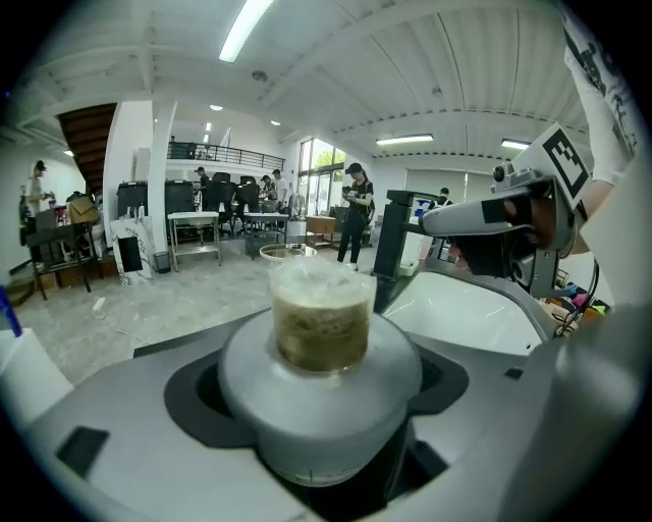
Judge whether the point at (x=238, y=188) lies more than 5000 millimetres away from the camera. No
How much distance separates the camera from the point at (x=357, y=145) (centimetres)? 418.4 centimetres
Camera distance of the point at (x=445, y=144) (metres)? 2.849 metres
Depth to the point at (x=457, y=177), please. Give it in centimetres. 352.7 centimetres
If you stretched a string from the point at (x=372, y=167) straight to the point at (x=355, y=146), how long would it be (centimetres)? 123.4 centimetres
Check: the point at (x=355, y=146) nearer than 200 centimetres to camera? No
